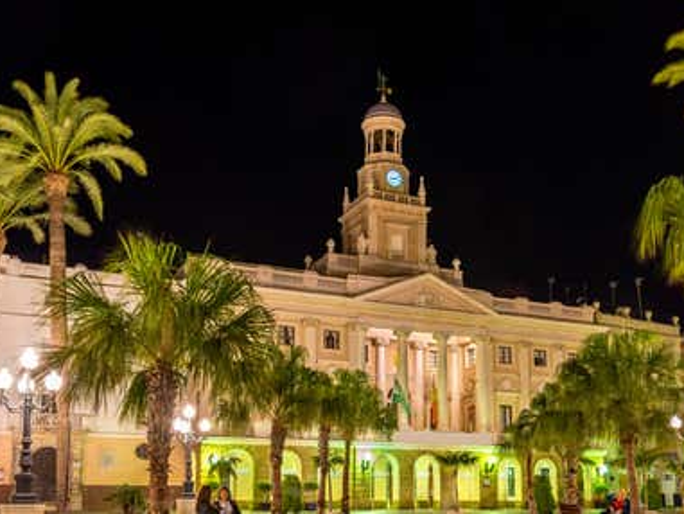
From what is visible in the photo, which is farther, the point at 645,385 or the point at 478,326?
the point at 478,326

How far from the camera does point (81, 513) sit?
5213 cm

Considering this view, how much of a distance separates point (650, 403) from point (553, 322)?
126 feet

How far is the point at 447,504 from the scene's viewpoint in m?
68.4

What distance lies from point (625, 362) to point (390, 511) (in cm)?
3024

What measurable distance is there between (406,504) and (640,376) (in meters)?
32.7

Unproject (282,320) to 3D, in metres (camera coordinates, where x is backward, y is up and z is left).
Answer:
(-66.14, -4.10, 3.80)

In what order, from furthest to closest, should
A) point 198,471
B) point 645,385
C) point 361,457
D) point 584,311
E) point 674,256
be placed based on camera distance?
1. point 584,311
2. point 361,457
3. point 198,471
4. point 645,385
5. point 674,256

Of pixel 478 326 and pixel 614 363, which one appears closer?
pixel 614 363

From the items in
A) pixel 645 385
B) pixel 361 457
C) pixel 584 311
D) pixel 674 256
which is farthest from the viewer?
pixel 584 311

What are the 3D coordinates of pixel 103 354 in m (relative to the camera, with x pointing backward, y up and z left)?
(-20.10, -1.91, 4.65)

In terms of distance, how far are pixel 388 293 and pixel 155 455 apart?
49154 millimetres

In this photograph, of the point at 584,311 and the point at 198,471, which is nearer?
the point at 198,471

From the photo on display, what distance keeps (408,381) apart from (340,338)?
265 inches

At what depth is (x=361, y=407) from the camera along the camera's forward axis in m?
46.4

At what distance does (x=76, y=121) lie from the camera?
34953 mm

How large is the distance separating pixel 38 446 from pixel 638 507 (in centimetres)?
3190

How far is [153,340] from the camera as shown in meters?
20.7

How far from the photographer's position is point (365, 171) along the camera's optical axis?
75.7m

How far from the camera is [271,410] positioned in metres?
41.2

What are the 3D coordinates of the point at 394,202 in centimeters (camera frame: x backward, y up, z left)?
(-7388, 394, -375)

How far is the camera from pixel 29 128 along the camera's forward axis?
34.4 metres

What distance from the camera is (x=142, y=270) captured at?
795 inches
